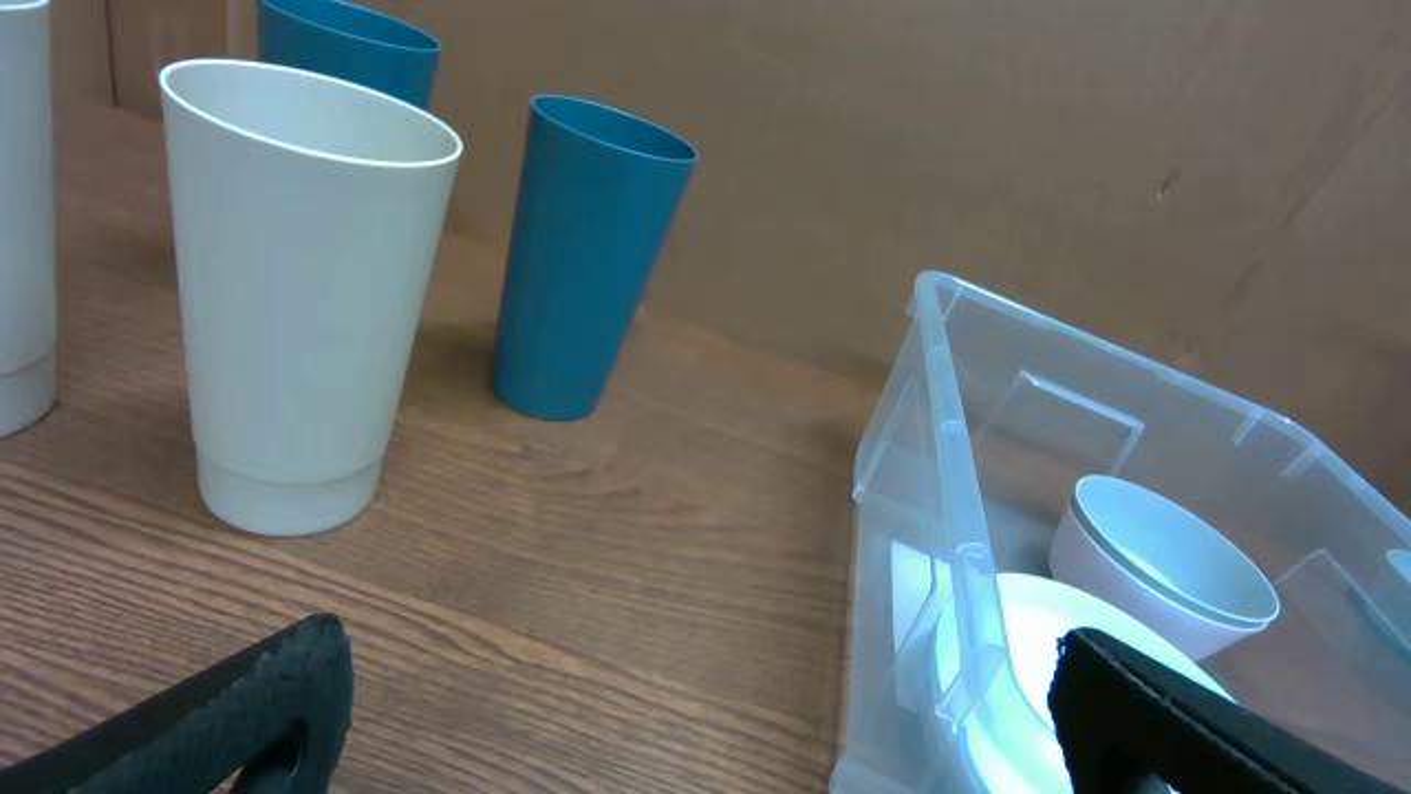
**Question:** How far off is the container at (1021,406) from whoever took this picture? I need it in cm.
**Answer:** 49 cm

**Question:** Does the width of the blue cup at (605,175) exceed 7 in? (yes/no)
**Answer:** No

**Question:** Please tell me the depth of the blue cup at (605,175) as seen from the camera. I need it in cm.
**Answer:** 34 cm

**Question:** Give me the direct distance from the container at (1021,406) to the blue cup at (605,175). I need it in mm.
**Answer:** 324 mm

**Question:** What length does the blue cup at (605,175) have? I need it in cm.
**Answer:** 18 cm

